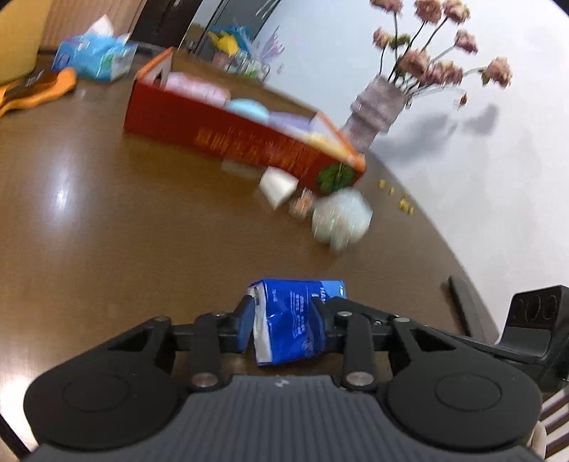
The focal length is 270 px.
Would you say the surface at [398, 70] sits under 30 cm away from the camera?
No
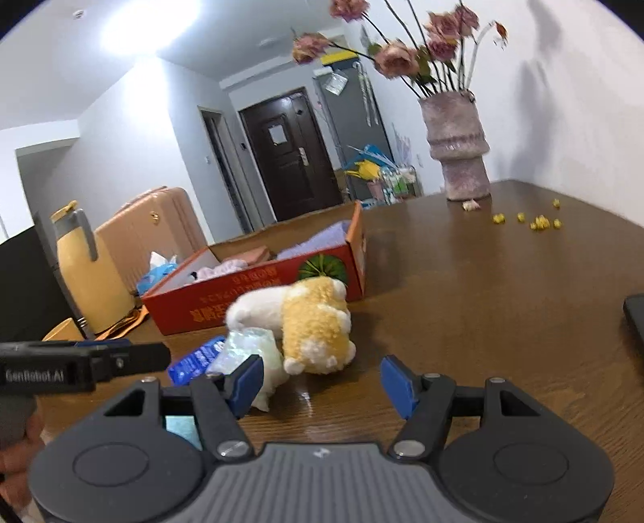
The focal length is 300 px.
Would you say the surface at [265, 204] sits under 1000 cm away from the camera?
Yes
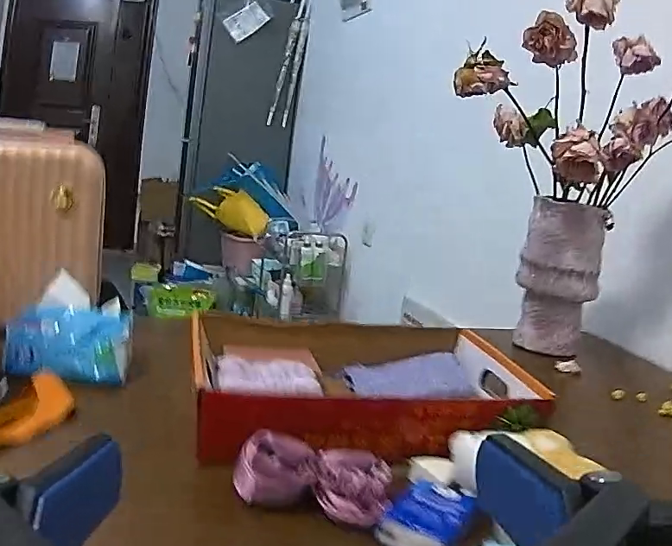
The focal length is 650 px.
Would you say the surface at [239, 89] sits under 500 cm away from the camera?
Yes
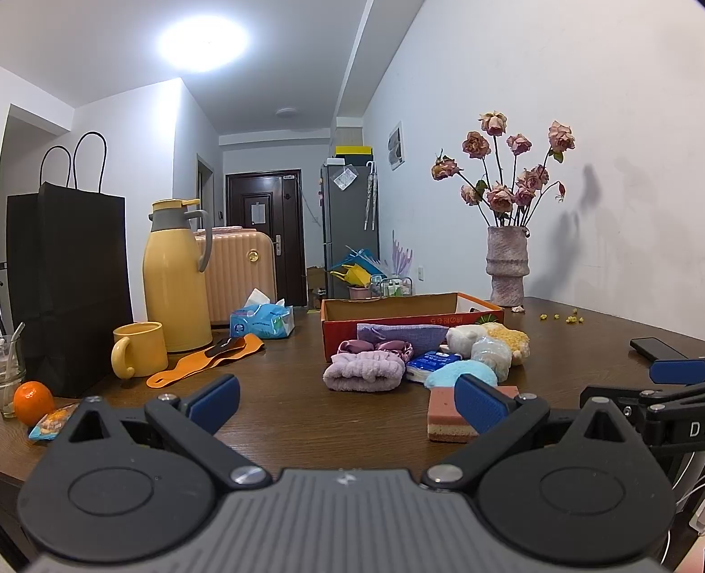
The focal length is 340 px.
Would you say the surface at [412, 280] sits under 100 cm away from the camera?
No
